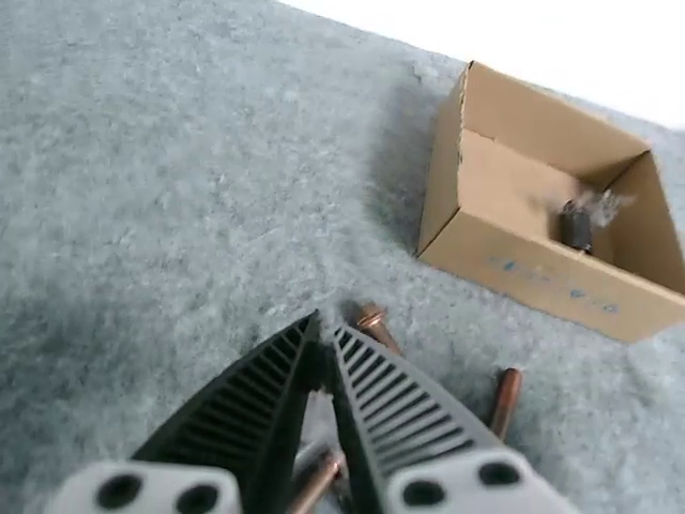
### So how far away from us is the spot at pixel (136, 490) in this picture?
7.2cm

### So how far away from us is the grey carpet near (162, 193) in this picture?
25.1cm

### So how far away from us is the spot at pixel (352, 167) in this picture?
31.4cm

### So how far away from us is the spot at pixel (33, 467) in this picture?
16.7cm

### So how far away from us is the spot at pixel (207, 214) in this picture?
25.3cm

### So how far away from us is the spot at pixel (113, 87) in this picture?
28.3cm

